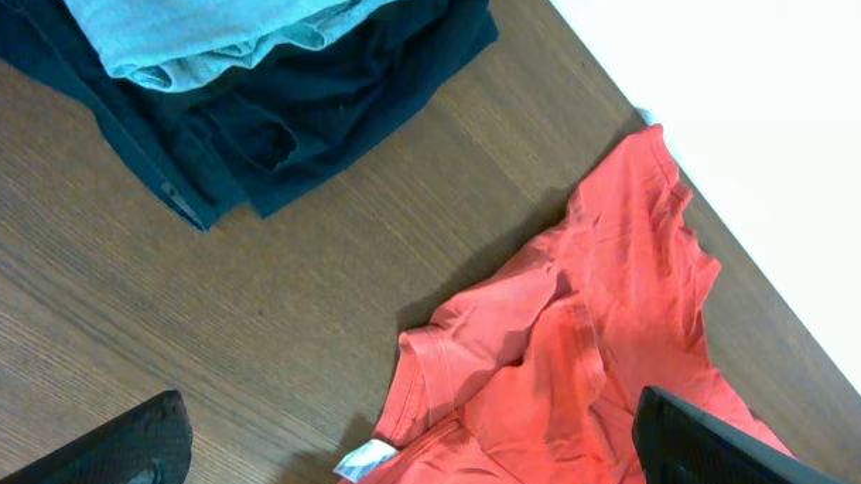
By how much, and which way, is the white care label off to the side of the gripper?
Answer: left by 27 mm
How far is it, along the gripper's heading, from the fingertips to the white care label?
Answer: 154 mm
In the end effector frame, what up/down move lines me up with the white care label?
Answer: down by 195 mm
